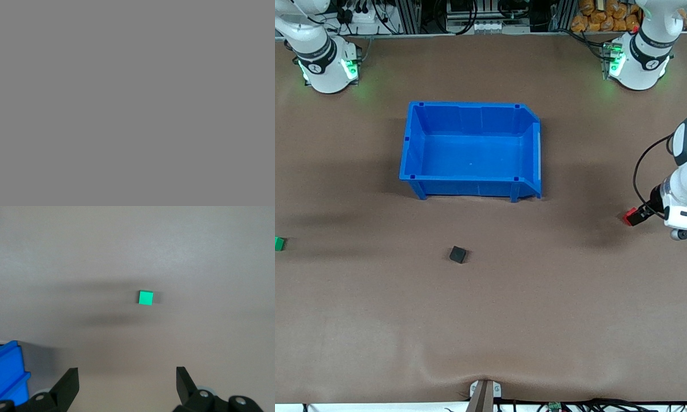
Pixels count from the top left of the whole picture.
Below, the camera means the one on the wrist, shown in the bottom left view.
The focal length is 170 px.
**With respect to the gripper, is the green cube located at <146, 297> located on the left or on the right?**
Right

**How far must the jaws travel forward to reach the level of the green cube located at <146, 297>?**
About 30.0cm

